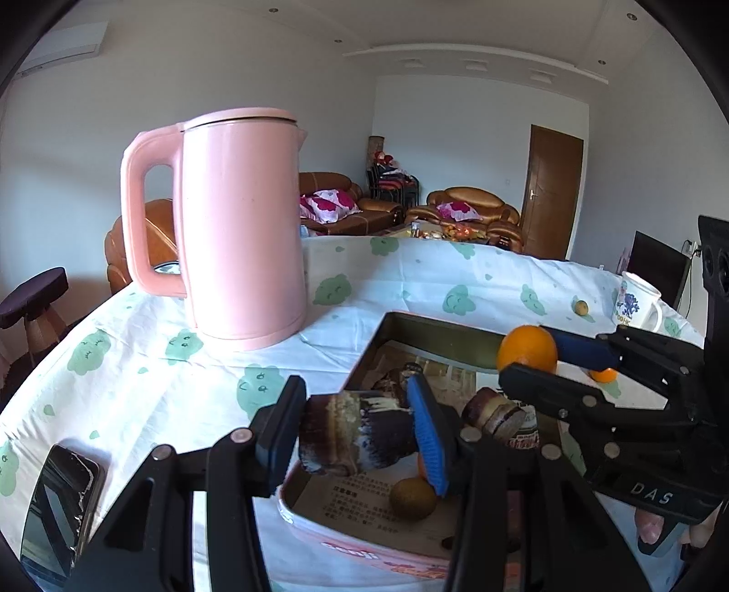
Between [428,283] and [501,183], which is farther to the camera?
[501,183]

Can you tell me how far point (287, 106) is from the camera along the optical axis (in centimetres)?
247.7

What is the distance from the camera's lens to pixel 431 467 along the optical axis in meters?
0.08

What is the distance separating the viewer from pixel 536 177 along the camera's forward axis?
3.18m

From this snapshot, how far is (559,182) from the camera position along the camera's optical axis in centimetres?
301.4

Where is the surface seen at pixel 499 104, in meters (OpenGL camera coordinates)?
(2.163, 3.142, -2.917)

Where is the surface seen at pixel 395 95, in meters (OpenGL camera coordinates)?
(0.644, 3.599, -3.590)

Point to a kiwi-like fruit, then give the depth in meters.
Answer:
(412, 499), 0.121 meters

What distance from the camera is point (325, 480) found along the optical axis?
0.15 meters

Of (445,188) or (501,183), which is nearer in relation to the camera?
(501,183)

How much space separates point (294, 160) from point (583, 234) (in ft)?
14.23

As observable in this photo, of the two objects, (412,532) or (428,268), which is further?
(428,268)

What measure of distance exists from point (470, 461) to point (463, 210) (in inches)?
144.60

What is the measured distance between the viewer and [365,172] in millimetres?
4221

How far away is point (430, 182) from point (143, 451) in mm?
4626

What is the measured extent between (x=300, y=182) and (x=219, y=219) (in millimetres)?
2914

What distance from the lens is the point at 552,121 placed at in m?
2.62

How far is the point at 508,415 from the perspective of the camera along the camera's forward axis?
0.16 meters
